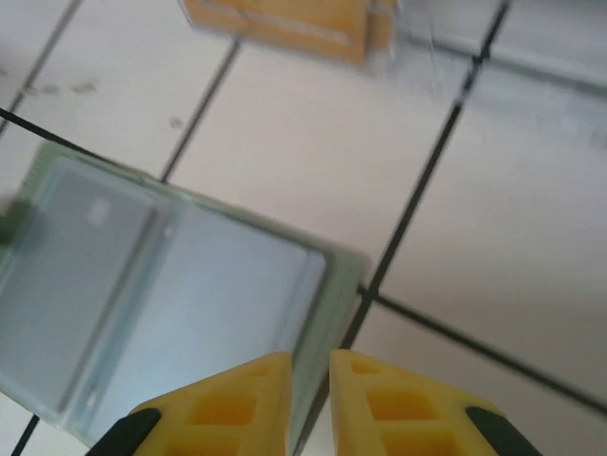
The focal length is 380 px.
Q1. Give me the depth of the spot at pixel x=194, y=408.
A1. It's 6.6 cm away.

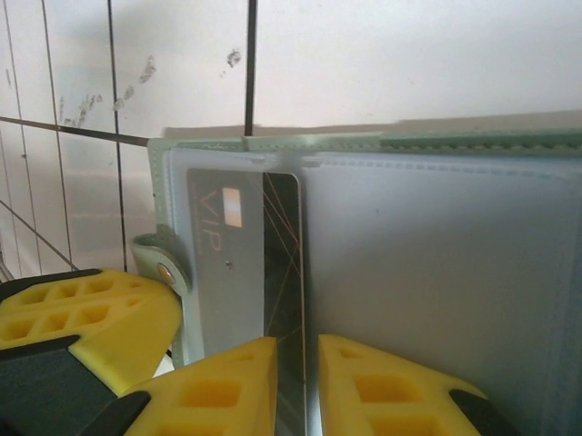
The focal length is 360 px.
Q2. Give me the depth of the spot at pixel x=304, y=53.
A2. It's 9.2 cm away.

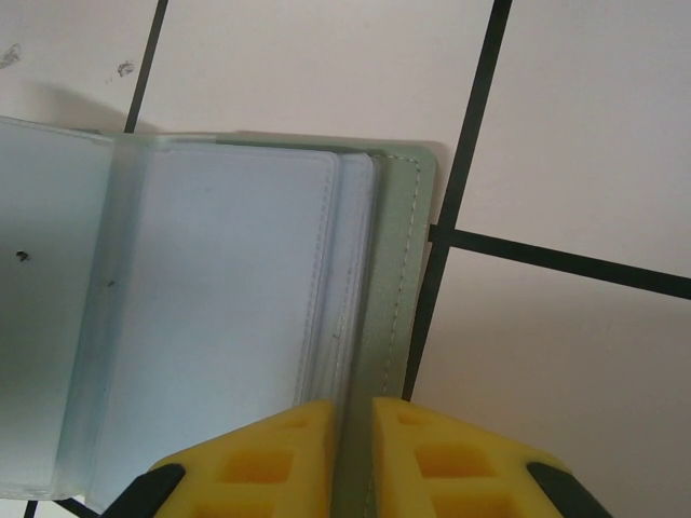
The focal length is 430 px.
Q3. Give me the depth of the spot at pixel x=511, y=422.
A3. It's 8.7 cm away.

